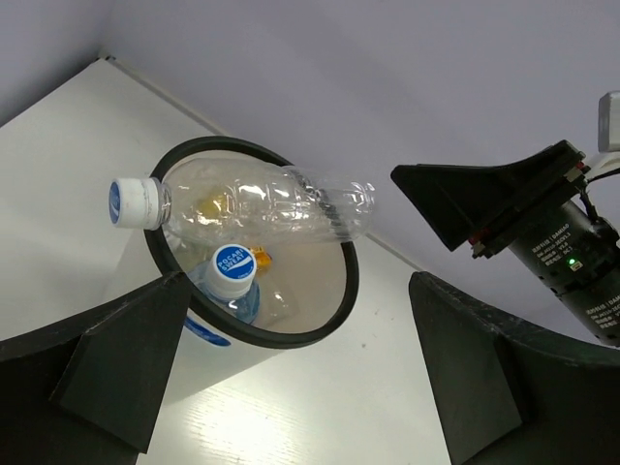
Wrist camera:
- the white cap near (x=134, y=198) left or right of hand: left
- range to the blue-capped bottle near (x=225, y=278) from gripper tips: 0.10 metres
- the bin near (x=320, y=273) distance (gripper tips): 0.22 metres
